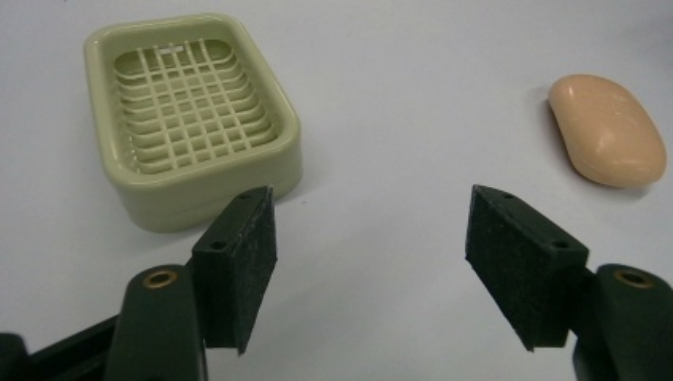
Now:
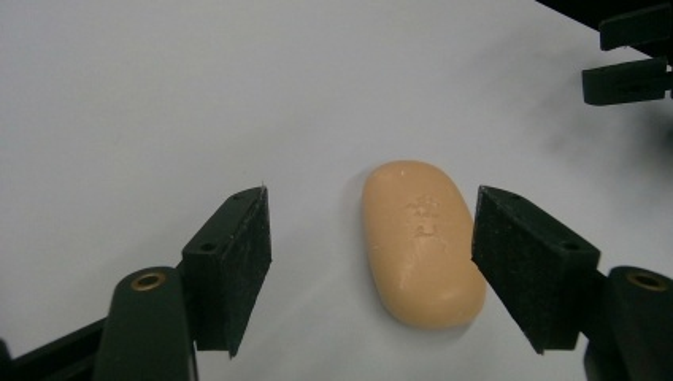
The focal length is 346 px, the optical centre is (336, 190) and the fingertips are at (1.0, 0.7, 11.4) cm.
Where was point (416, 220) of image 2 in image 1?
[608, 107]
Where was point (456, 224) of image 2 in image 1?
[642, 115]
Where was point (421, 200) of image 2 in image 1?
[610, 97]
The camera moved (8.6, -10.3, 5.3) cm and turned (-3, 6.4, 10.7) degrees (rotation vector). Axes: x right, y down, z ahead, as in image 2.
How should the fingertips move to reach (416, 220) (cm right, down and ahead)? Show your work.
Same point in image 1: (608, 107)
Lens distortion: small
Without the rotation = (608, 107) rotated by (3, -6.4, -10.7) degrees = (534, 51)
Disparity in y = 51 − 220 = -169 px
Pixels from centre = 51 − 190 = -139 px
Depth = (focal length × move down − pixels from centre × move ahead) ÷ disparity = (346 × (-10.3) − (-139) × 5.3) ÷ (-169) = (-3563.8 − (-736.7)) ÷ (-169) = -2827.1 ÷ (-169) = 16.7 cm
Right of the camera = (x − centre x) × depth ÷ focal length = (416 − 336) × 16.7 ÷ 346 = 3.9 cm
Down from the camera = (y − centre y) × depth ÷ focal length = (220 − 190) × 16.7 ÷ 346 = 1.4 cm
From the fingertips = (right, down, depth) − fingertips = (3.9, 1.4, 16.7) − (1.0, 0.7, 11.4) = (2.9, 0.7, 5.3) cm
Would the fingertips close on that exact spot? no
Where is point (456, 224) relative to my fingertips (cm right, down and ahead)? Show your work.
Same point in image 1: (642, 115)
Lens distortion: small
Without the rotation = (642, 115) rotated by (3, -6.4, -10.7) degrees = (565, 54)
Disparity in y = 54 − 224 = -170 px
Pixels from centre = 54 − 190 = -136 px
Depth = (focal length × move down − pixels from centre × move ahead) ÷ disparity = (346 × (-10.3) − (-136) × 5.3) ÷ (-170) = (-3563.8 − (-720.8)) ÷ (-170) = -2843 ÷ (-170) = 16.7 cm
Right of the camera = (x − centre x) × depth ÷ focal length = (456 − 336) × 16.7 ÷ 346 = 5.8 cm
Down from the camera = (y − centre y) × depth ÷ focal length = (224 − 190) × 16.7 ÷ 346 = 1.6 cm
From the fingertips = (right, down, depth) − fingertips = (5.8, 1.6, 16.7) − (1.0, 0.7, 11.4) = (4.8, 0.9, 5.3) cm
Would the fingertips close on that exact spot? no
